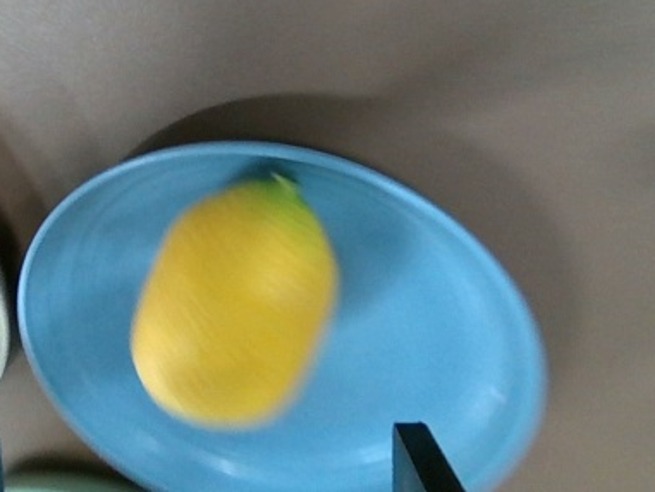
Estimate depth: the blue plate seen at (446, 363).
approx. 26.9 centimetres
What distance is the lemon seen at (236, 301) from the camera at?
approx. 19.4 centimetres
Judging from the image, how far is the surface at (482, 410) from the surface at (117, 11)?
approx. 20.1 centimetres
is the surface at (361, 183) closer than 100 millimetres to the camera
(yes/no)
no
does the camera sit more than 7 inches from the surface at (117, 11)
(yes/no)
yes
